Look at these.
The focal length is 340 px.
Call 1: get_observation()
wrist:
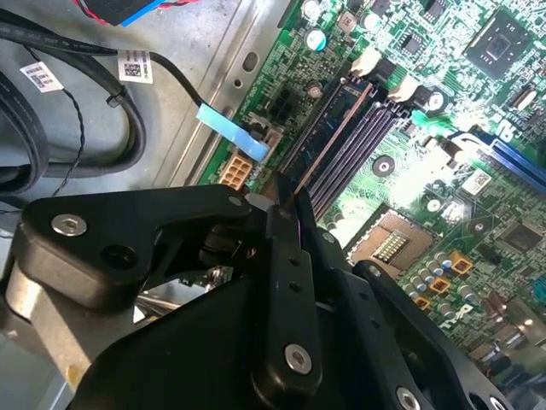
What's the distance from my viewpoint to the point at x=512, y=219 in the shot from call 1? around 19.7 centimetres
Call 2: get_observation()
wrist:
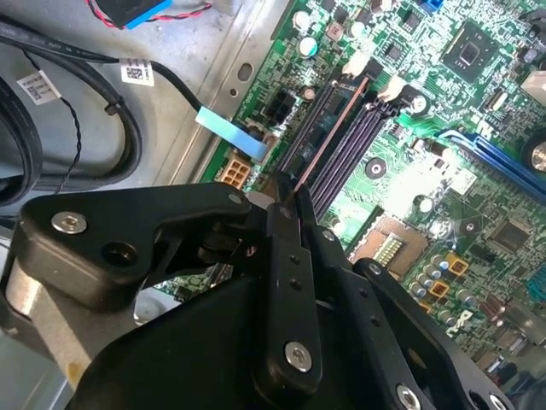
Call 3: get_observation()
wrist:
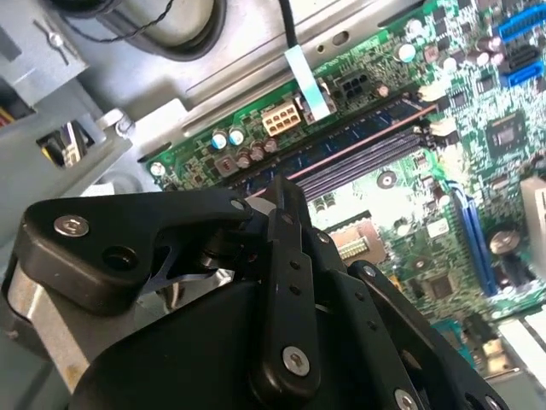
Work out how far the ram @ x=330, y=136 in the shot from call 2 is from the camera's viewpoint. around 16.8 centimetres
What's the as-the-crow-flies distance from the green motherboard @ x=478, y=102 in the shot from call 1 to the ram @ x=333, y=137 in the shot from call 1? around 7.3 centimetres
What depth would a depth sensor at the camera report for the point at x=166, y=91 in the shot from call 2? around 17.3 centimetres
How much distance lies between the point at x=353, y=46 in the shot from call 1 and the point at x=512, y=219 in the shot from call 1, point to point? around 14.1 centimetres
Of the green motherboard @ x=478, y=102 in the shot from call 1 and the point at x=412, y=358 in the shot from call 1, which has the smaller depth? the point at x=412, y=358 in the shot from call 1
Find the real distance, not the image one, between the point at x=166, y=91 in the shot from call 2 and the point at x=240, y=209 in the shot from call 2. around 9.8 centimetres
